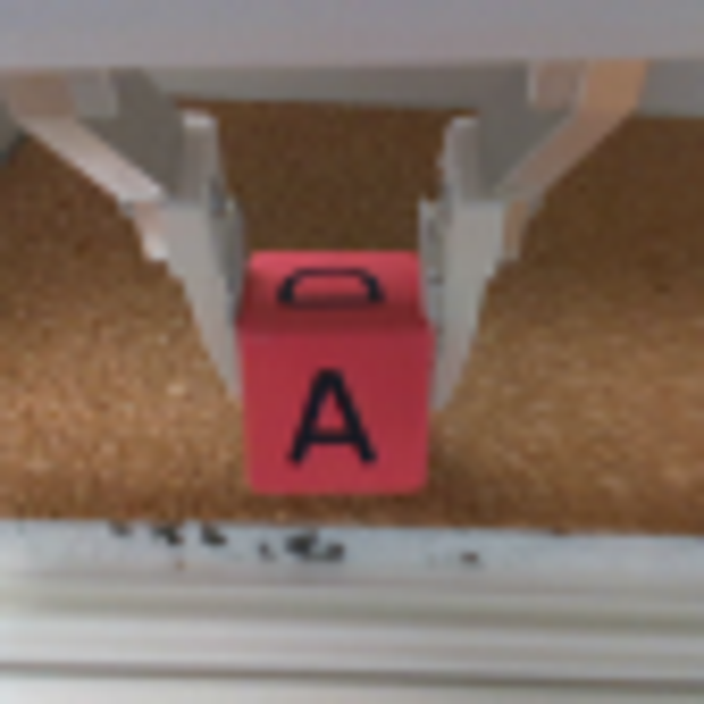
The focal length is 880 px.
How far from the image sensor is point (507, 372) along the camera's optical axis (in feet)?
0.828

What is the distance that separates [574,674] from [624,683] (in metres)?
0.010

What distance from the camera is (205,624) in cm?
19.1

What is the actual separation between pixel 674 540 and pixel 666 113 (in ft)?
1.059

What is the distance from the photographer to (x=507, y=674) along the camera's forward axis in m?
0.184

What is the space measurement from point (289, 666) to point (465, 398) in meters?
0.089

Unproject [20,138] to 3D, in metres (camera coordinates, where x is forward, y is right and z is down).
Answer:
(0.395, -0.151, -0.096)

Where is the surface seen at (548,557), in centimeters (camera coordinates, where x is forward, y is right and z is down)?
(20.8, 4.4, 4.8)

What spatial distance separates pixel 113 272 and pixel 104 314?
0.093 feet

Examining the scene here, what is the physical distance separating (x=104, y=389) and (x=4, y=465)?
0.116ft

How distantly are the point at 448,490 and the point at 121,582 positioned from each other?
0.078 meters

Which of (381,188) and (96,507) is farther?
(381,188)

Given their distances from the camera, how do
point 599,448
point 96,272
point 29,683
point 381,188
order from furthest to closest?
1. point 381,188
2. point 96,272
3. point 599,448
4. point 29,683

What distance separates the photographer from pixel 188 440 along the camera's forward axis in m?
0.221

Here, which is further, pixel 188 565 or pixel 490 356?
pixel 490 356

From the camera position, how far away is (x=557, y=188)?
14.62 inches

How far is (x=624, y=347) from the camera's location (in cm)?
26.7

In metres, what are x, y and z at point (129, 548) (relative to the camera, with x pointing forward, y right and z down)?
(0.204, -0.053, 0.045)

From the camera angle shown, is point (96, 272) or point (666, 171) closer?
point (96, 272)

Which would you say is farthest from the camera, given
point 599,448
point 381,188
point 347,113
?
point 347,113

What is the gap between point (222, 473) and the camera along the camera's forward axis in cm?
21.1

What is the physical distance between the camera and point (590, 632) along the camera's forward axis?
0.193 m

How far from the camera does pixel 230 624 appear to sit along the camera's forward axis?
192 mm
